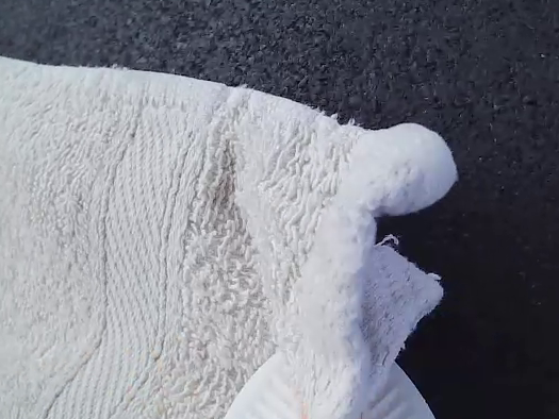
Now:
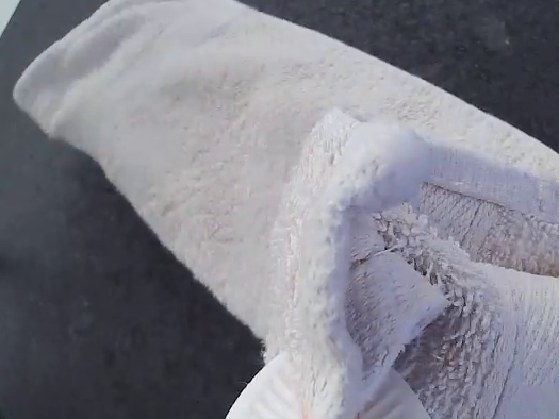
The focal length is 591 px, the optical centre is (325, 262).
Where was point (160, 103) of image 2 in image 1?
out of view
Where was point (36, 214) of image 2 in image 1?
out of view
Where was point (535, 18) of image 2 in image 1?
out of view
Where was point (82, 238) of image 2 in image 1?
out of view
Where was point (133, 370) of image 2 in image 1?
out of view
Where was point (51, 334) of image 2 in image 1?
out of view
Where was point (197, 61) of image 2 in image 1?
out of view
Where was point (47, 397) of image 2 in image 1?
out of view
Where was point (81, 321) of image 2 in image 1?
out of view
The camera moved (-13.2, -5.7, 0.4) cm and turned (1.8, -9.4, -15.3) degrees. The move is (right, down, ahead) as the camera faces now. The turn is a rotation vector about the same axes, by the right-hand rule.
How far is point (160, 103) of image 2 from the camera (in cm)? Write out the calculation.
Match in image 1: out of view, so can't triangulate
Depth by eye: about 24.1 cm
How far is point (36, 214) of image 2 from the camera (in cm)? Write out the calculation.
Match in image 1: out of view, so can't triangulate
Depth by eye: about 32.4 cm
